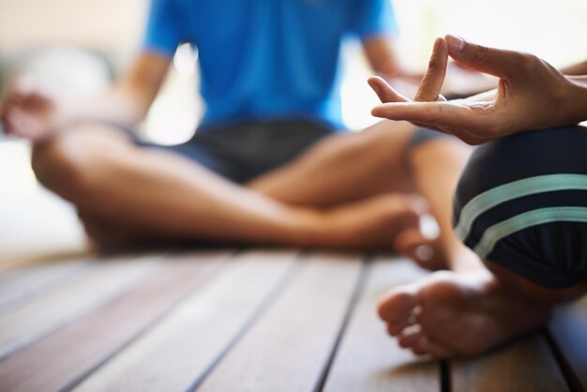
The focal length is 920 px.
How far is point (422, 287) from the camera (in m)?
0.85
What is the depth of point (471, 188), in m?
0.79
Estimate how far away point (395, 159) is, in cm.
123.6
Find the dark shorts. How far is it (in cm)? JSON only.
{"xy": [259, 144], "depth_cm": 134.3}
